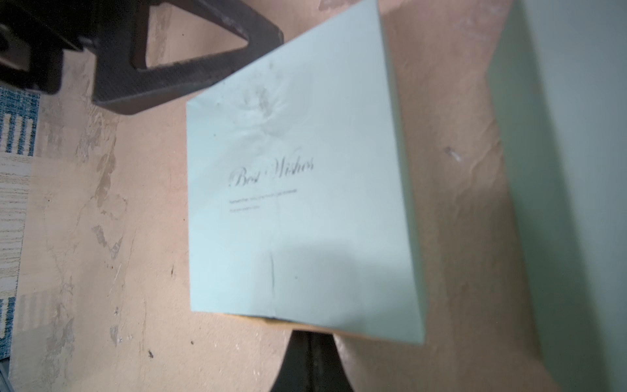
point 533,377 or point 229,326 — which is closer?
point 533,377

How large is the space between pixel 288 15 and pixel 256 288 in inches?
5.59

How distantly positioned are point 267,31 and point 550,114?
11.0cm

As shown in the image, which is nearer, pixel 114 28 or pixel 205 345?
pixel 114 28

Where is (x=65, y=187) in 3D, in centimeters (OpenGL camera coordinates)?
(-33.5, 0.9, -30.0)

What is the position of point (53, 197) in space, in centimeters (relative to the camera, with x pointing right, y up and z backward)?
(-37.8, -0.5, -32.3)

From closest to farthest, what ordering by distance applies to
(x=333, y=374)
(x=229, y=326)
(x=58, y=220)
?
(x=333, y=374)
(x=229, y=326)
(x=58, y=220)

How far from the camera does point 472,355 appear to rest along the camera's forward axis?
7.8cm

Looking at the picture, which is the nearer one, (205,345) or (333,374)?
(333,374)

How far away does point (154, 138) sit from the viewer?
0.195 metres

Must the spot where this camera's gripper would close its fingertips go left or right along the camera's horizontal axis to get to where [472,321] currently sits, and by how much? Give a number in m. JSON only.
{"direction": "right", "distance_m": 0.058}

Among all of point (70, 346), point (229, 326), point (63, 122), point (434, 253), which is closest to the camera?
point (434, 253)

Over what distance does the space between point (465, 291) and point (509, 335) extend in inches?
0.65

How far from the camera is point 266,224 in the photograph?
3.43 inches

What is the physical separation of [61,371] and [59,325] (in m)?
0.048

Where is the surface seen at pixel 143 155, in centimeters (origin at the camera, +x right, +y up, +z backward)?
(-15.2, 3.3, -20.1)

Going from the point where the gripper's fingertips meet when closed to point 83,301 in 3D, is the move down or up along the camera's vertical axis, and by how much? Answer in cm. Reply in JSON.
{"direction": "down", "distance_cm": 6.0}

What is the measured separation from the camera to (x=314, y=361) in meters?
0.067

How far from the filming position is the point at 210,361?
140 mm

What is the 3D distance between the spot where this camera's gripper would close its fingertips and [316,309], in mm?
27

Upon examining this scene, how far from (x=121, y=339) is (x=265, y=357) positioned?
0.167m

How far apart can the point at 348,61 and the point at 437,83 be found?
41 millimetres

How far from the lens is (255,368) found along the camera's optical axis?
0.402ft

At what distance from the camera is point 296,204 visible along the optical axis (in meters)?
0.082

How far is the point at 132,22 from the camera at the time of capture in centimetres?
9.4

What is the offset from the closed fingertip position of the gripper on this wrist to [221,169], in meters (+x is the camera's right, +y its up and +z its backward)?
(-0.041, 0.061, -0.007)

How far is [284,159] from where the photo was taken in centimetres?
8.6
